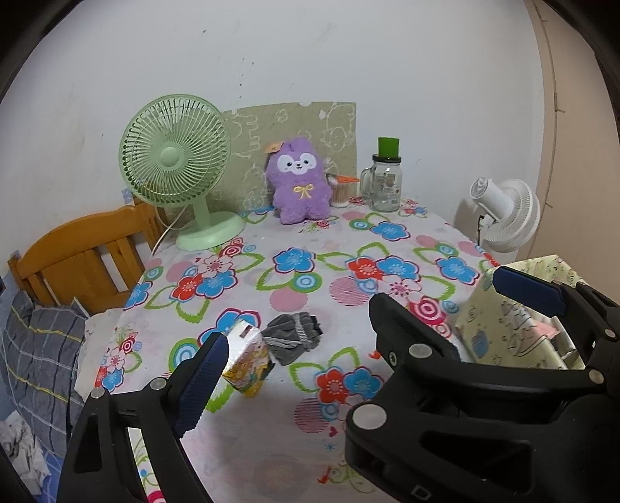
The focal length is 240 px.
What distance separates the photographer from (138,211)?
501 millimetres

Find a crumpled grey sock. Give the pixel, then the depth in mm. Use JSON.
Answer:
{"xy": [294, 336], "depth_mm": 239}

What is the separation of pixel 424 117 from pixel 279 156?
1.559ft

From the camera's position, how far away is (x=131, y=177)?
317 millimetres

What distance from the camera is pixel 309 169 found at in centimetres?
51.0

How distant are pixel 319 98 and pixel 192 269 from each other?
51.2 centimetres

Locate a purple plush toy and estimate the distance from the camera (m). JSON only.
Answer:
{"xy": [300, 181], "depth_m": 0.502}

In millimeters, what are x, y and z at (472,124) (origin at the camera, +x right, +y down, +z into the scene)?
(574, -524, 591)

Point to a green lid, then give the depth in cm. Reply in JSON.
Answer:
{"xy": [388, 147], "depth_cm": 48.3}

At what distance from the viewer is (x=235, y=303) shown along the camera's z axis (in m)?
0.33

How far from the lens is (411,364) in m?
0.06

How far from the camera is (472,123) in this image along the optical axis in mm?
587

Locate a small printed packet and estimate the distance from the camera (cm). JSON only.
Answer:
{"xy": [245, 364], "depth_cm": 18.2}

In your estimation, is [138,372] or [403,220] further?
[403,220]

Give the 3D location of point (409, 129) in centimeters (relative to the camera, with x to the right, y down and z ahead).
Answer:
(29.3, -42.7, 58.5)

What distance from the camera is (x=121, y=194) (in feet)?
1.61

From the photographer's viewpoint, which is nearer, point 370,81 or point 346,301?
point 346,301

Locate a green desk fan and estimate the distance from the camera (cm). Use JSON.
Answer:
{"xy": [174, 163], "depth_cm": 32.0}

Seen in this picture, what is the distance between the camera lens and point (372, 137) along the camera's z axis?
1.922ft

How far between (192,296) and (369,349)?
27.3 cm

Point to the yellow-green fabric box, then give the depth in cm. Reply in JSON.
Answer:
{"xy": [503, 329], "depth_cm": 16.7}

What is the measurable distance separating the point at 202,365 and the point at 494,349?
0.25 metres

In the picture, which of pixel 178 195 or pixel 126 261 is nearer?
pixel 178 195
